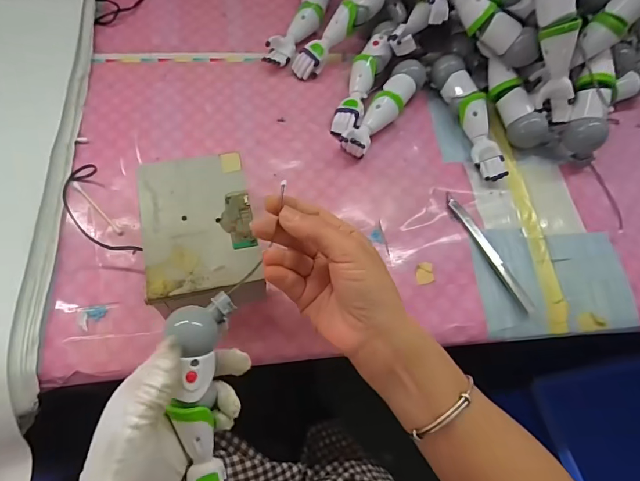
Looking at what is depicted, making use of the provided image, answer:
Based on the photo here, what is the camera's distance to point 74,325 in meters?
0.320

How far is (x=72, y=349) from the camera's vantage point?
1.031ft

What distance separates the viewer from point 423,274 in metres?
0.388

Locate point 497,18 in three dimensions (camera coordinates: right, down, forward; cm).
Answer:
(17.2, -21.9, 43.6)

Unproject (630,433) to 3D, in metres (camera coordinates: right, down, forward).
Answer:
(0.747, 0.472, 1.059)

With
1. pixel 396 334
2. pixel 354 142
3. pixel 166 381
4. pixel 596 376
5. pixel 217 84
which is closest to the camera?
pixel 166 381

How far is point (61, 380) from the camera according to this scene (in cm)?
31.1

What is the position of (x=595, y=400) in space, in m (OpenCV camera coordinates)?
(0.721, 0.428, 1.147)

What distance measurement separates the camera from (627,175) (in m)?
0.466

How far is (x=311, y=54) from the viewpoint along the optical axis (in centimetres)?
45.8

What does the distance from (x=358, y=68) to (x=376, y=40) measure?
42mm

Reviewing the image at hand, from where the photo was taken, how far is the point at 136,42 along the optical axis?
0.467m

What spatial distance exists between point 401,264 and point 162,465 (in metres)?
0.259

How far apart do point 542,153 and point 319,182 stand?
24.1 centimetres

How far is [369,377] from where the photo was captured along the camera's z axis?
0.943 ft

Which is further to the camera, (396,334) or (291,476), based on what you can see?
(291,476)

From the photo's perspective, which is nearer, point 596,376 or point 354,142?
point 354,142

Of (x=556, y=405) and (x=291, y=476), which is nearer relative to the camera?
(x=291, y=476)

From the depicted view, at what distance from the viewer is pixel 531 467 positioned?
1.014 ft

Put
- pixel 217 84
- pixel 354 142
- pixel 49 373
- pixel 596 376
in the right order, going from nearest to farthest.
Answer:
pixel 49 373 → pixel 354 142 → pixel 217 84 → pixel 596 376

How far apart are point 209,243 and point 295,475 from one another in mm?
280

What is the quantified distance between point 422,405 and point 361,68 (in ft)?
1.136

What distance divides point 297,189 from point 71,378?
0.268 m
